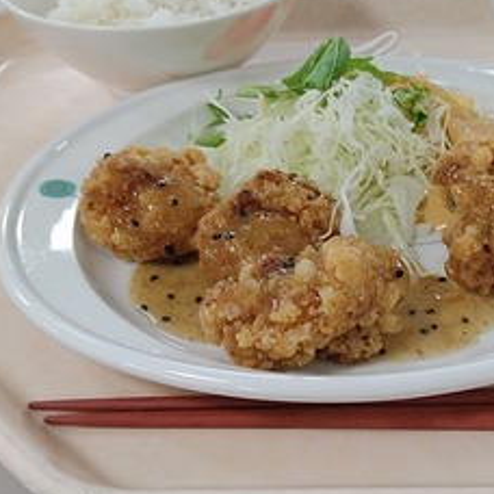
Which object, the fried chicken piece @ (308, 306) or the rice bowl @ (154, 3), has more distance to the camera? the rice bowl
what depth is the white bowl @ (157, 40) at about 59.3 cm
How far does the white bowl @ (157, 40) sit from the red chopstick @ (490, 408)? about 21.3 cm
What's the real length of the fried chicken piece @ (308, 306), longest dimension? about 6.3 cm
